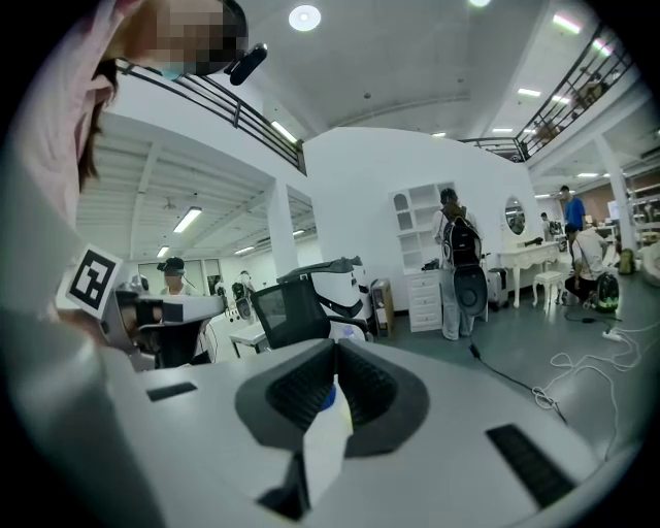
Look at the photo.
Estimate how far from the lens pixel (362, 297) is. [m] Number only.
1.90
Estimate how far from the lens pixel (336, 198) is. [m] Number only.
2.55
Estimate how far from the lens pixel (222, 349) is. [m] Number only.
2.42
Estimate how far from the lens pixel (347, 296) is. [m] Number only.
1.27
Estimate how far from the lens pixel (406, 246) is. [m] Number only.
2.04
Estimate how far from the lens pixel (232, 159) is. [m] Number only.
1.33
